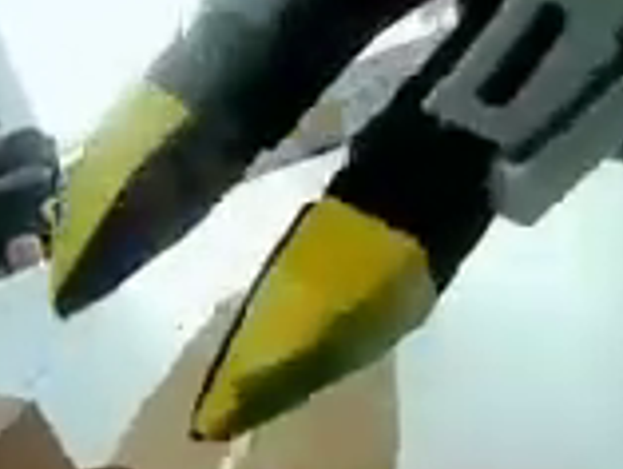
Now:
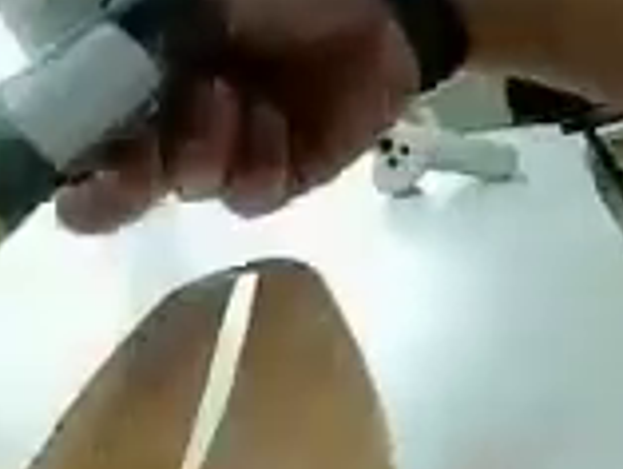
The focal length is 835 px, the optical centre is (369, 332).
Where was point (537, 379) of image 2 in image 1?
out of view
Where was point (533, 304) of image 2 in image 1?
out of view
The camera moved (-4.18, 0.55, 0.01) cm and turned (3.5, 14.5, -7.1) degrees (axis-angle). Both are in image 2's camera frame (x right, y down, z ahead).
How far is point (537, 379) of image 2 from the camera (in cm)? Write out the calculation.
Same point in image 1: out of view, so can't triangulate
Depth ≈ 37.0 cm
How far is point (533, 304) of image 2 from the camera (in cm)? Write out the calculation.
Same point in image 1: out of view, so can't triangulate
Depth ≈ 45.1 cm
